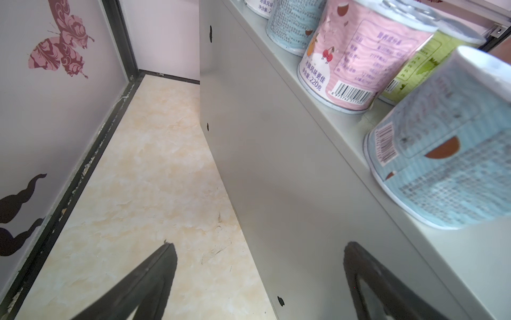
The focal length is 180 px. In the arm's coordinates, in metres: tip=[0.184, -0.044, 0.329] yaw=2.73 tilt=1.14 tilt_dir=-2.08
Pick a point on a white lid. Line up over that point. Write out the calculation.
White lid: pixel (451, 27)
Spot straight below the gripper: (220, 290)
Error right in the picture ≈ 0.143 m
Error up in the picture ≈ 0.142 m
Picture right, in the arm's axes = (cos(yaw), sin(yaw)) = (cos(2.73), sin(2.73)) = (-0.916, 0.400)
Picture up, in the arm's axes = (-sin(yaw), cos(yaw)) = (-0.400, -0.916)
Move = error right × picture right + error up × picture up = 0.143 × (-0.916, 0.400) + 0.142 × (-0.400, -0.916) = (-0.188, -0.073) m
Goal = tip + move = (0.184, -0.044) + (-0.188, -0.073) = (-0.004, -0.117) m
Length of the move = √((-0.188)² + (-0.073)²) = 0.202 m
Lined up before moving (within 0.02 m)? 0.202 ≥ 0.02, so no
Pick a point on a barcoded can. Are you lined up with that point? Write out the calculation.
Barcoded can: pixel (293, 21)
Spot straight below the gripper: (220, 290)
Error right in the picture ≈ 0.025 m
Error up in the picture ≈ 0.173 m
Picture right, in the arm's axes = (cos(yaw), sin(yaw)) = (cos(2.73), sin(2.73)) = (-0.916, 0.400)
Picture up, in the arm's axes = (-sin(yaw), cos(yaw)) = (-0.400, -0.916)
Move = error right × picture right + error up × picture up = 0.025 × (-0.916, 0.400) + 0.173 × (-0.400, -0.916) = (-0.092, -0.148) m
Goal = tip + move = (0.184, -0.044) + (-0.092, -0.148) = (0.092, -0.192) m
Length of the move = √((-0.092)² + (-0.148)²) = 0.174 m
Lined up (within 0.02 m)? 0.174 ≥ 0.02, so no
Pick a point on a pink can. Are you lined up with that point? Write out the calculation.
Pink can: pixel (368, 37)
Spot straight below the gripper: (220, 290)
Error right in the picture ≈ 0.054 m
Error up in the picture ≈ 0.100 m
Picture right, in the arm's axes = (cos(yaw), sin(yaw)) = (cos(2.73), sin(2.73)) = (-0.916, 0.400)
Picture up, in the arm's axes = (-sin(yaw), cos(yaw)) = (-0.400, -0.916)
Move = error right × picture right + error up × picture up = 0.054 × (-0.916, 0.400) + 0.100 × (-0.400, -0.916) = (-0.089, -0.070) m
Goal = tip + move = (0.184, -0.044) + (-0.089, -0.070) = (0.095, -0.114) m
Length of the move = √((-0.089)² + (-0.070)²) = 0.113 m
Lined up (within 0.02 m)? 0.113 ≥ 0.02, so no
